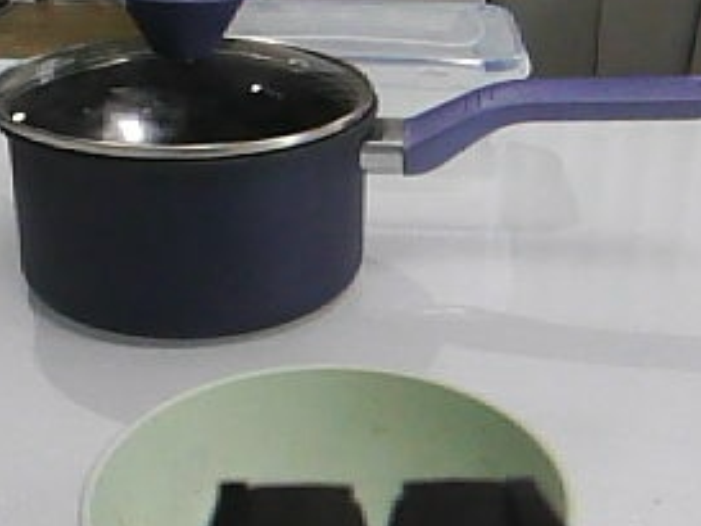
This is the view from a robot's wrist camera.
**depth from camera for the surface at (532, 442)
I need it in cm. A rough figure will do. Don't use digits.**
Thirty-eight centimetres.

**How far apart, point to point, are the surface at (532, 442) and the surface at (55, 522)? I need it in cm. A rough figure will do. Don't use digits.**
Seventeen centimetres.

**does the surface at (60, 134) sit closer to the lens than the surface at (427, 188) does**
Yes.

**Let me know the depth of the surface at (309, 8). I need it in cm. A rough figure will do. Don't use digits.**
Seventy-nine centimetres.

